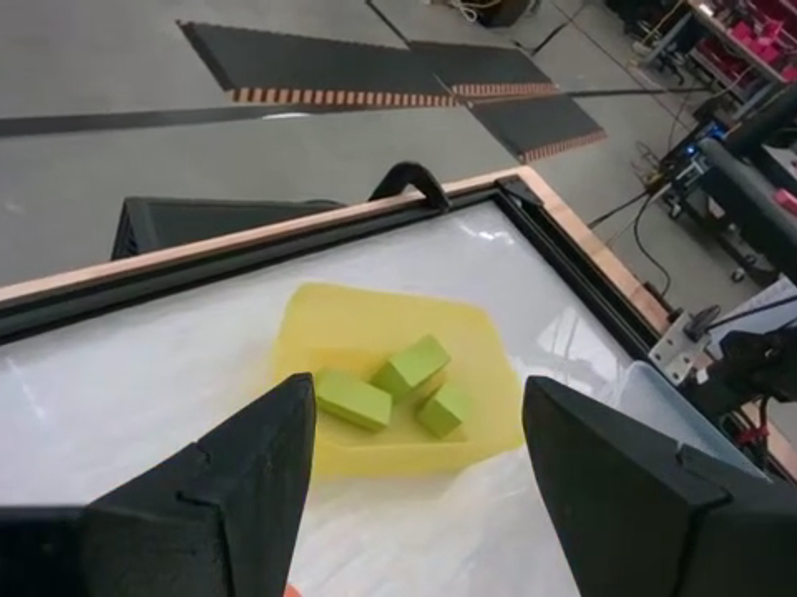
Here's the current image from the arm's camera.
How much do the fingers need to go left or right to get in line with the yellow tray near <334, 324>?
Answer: That's 42 mm to the left.
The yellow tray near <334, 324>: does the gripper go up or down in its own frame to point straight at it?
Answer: Move down.
